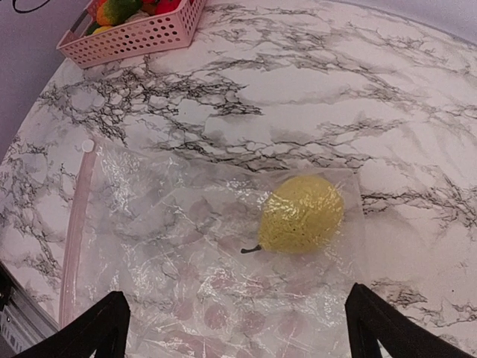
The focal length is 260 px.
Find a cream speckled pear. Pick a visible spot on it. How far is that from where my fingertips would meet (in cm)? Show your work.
Where the fingertips would meet: at (238, 305), depth ≈ 9.4 cm
Cream speckled pear: at (302, 215), depth ≈ 20.4 cm
Ahead = object depth − fingertip depth = 20.4 − 9.4 = 11.0 cm
Right of the fingertips ≈ 5.4 cm
Down from the fingertips ≈ -1.9 cm
Distance = √(ahead² + right² + down²) = √(11.0² + 5.4² + (-1.9)²) = 12.4 cm
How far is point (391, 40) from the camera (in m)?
0.345
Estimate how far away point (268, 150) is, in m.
0.309
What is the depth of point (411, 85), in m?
0.306
